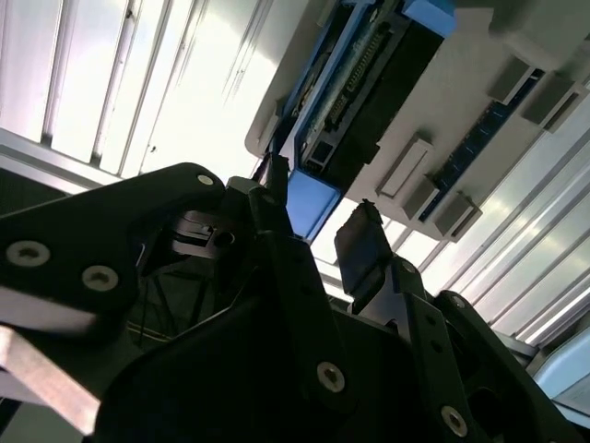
Operator: So how far away from us is the spot at pixel [55, 262] in this picture?
Robot: 2.4 in
Operator: camera distance: the spot at pixel [328, 273] less than the spot at pixel [172, 384]?
Robot: no
Operator: How far into the scene is the spot at pixel [148, 91], counting from the camera?
Robot: 11.0 in
Operator: For this image, determine the depth of the spot at pixel [585, 73].
Robot: 10.7 in
Operator: The spot at pixel [99, 29] to the spot at pixel [149, 26], how far?
Robot: 1.4 in
Operator: Please estimate how far the spot at pixel [55, 262] lies from the spot at pixel [585, 73].
Robot: 14.0 in
Operator: Distance, the spot at pixel [148, 91] to the spot at pixel [172, 384]?
Robot: 10.6 in
